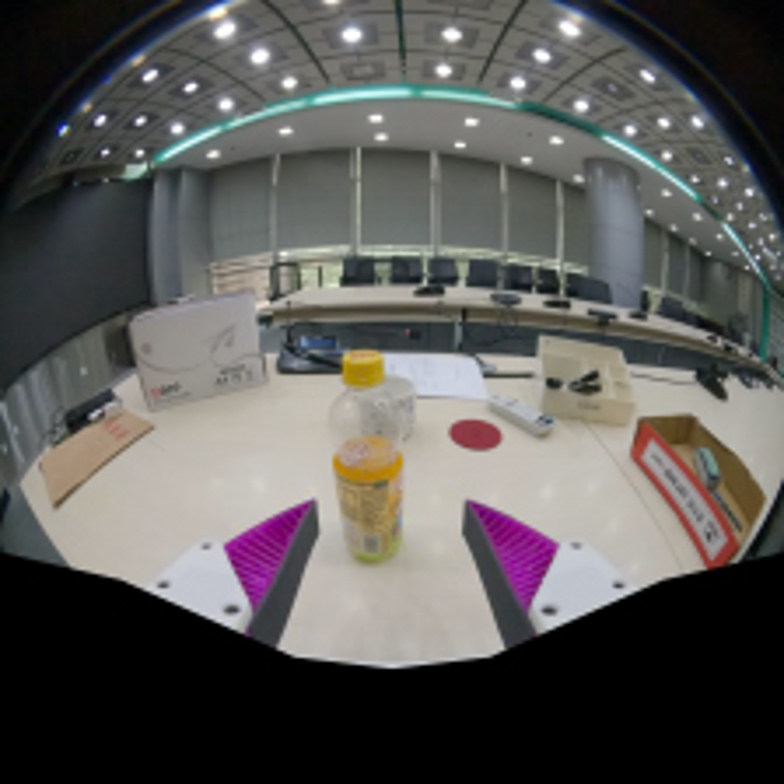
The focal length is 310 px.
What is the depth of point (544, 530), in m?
0.305
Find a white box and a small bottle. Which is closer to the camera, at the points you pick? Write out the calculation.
White box: at (197, 348), depth ≈ 56.5 cm
Small bottle: at (365, 421), depth ≈ 21.7 cm
Comparison: 21.7 < 56.5
Answer: small bottle
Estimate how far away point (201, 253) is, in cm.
409.2
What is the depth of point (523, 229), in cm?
492.2
